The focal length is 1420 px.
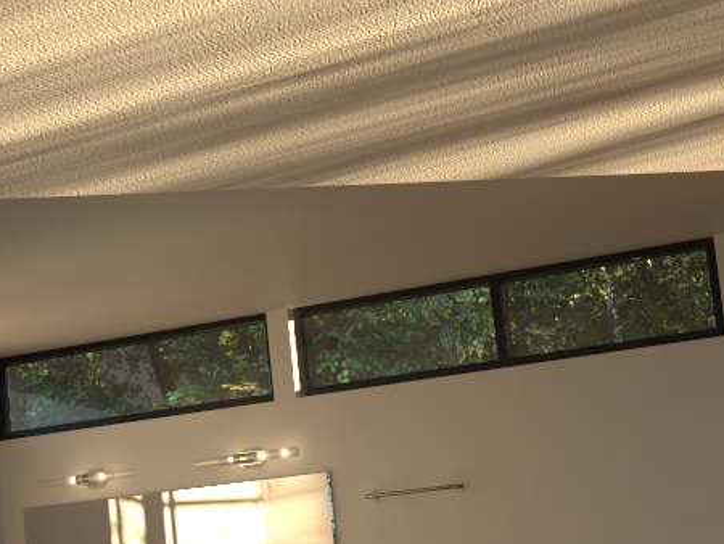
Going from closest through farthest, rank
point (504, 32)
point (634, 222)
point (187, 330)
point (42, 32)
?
point (42, 32)
point (504, 32)
point (634, 222)
point (187, 330)

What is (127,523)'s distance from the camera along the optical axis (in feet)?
26.2

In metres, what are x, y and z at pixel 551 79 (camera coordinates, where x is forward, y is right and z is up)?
(3.15, 0.42, 0.42)

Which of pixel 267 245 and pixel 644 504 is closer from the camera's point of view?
pixel 267 245

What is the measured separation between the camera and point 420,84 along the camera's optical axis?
9.77 ft

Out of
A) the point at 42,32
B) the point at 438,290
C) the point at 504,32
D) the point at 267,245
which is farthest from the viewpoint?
the point at 438,290

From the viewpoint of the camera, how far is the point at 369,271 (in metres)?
6.14

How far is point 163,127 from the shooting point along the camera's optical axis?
2.85 metres

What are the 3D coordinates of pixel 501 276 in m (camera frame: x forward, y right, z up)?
(7.42, 0.73, -0.02)

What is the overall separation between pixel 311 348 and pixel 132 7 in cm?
554

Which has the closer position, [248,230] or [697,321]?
[248,230]

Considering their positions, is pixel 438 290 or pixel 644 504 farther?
pixel 438 290

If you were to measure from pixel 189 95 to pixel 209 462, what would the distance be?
5203 mm

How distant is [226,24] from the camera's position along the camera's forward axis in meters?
2.47

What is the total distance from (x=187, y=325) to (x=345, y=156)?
4.89 meters

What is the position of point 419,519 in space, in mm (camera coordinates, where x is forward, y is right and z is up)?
(7339, 297, -1287)

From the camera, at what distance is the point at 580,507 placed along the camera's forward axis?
23.0ft

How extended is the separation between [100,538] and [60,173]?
544 centimetres

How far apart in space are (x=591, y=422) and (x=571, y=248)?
40.8 inches

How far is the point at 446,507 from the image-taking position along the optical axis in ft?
23.9

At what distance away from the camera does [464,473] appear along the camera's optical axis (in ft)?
23.9

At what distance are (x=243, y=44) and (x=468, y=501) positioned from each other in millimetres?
5001

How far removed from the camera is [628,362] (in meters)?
7.02
